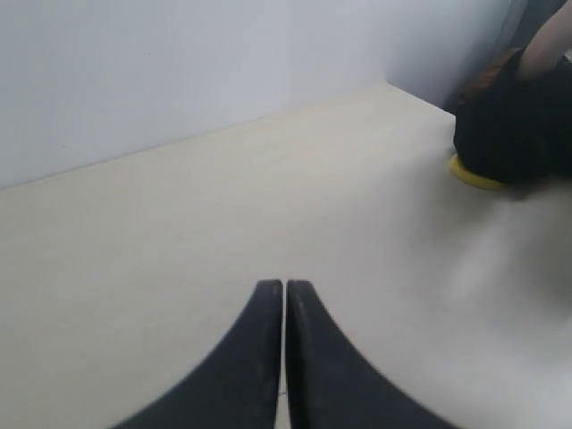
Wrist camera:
### What distance separates the point at 285,257 from the camera?
(A) 97.1cm (B) 36.3cm (C) 59.4cm
(C)

### What's the distance to the point at 202,244 from the camera position?
(A) 60.1cm (B) 452.0cm (C) 230.6cm (D) 117.7cm
(A)

### The point at 285,257 and the point at 498,238: distance?
(A) 21.5cm (B) 32.6cm (C) 74.5cm (D) 49.2cm
(B)

### In this picture, how far from the camera is the point at 91,397?
(A) 20.4cm (B) 42.6cm (C) 4.7cm (D) 9.8cm
(B)

### Work out how much farther the point at 436,30 lies from the camera than the point at 342,233 does.
(A) 167.6cm (B) 84.0cm (C) 21.1cm (D) 42.1cm
(D)

### What's the camera's distance to the point at 498,238?
(A) 66.2cm (B) 114.8cm
(A)

### What's the camera depth reading for the point at 29,208?
(A) 38.9cm (B) 62.8cm
(B)

